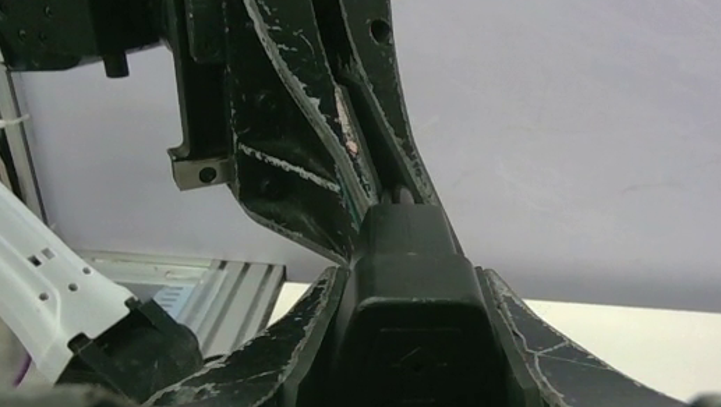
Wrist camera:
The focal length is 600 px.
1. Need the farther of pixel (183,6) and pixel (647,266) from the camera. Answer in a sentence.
For pixel (183,6) versus pixel (647,266), the deeper object is pixel (647,266).
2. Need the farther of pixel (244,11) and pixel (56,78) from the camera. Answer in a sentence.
For pixel (244,11) versus pixel (56,78), the deeper object is pixel (56,78).
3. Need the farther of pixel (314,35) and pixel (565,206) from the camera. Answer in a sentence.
For pixel (314,35) versus pixel (565,206), the deeper object is pixel (565,206).
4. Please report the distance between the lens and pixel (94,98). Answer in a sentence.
Measured from the camera, pixel (94,98) is 697 mm away.
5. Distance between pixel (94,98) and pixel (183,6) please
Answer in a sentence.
The vector from pixel (94,98) to pixel (183,6) has a length of 562 mm.
